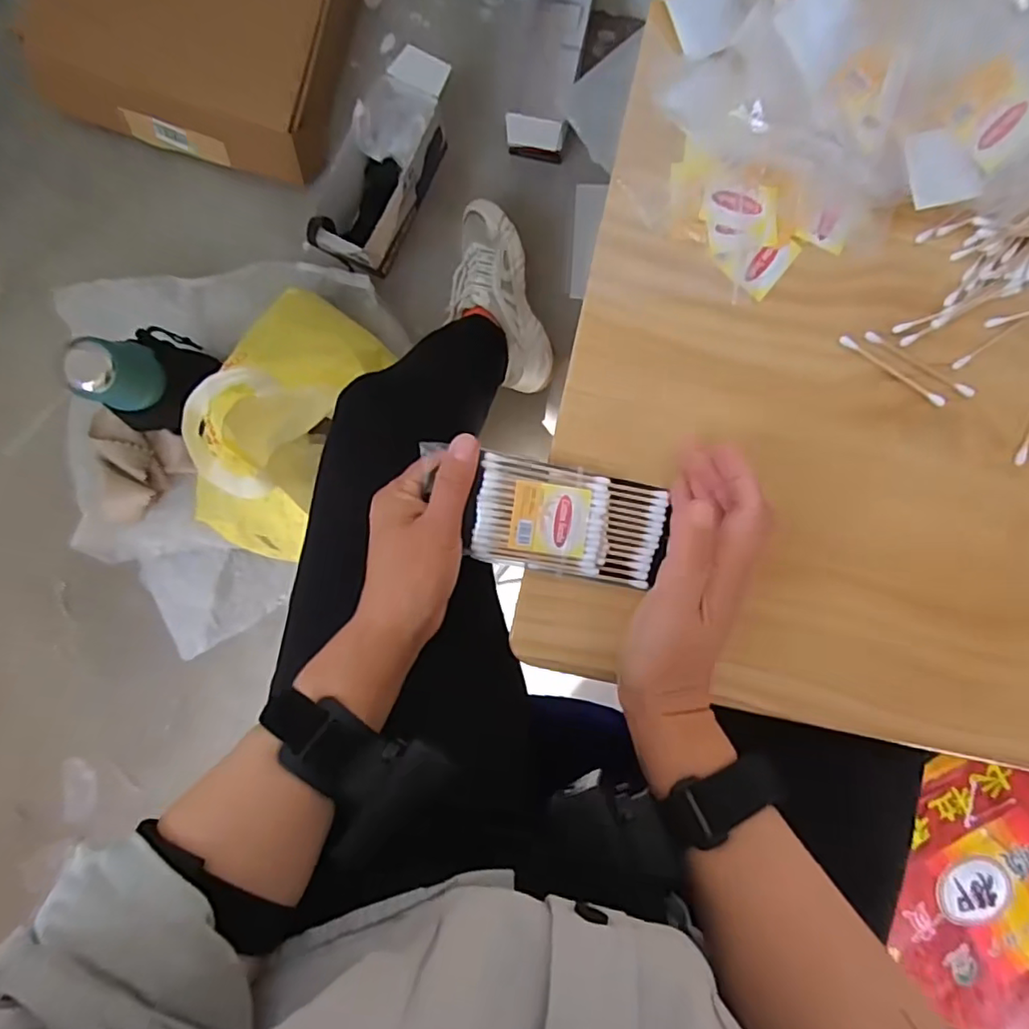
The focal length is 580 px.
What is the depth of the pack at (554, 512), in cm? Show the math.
Edge pixels: (467, 503), (667, 542)
Physical size ≈ 11.6 cm
Size in pixels = √((667 - 467)² + (542 - 503)²) = 204 px
Depth = focal length · physical size / size in pixels = 580 · 11.6 / 204 = 33.0 cm
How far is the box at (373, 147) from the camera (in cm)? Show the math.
Edge pixels: (432, 56), (341, 262)
Physical size ≈ 30.3 cm
Size in pixels = √((432 - 341)² + (262 - 56)²) = 225 px
Depth = focal length · physical size / size in pixels = 580 · 30.3 / 225 = 78.1 cm
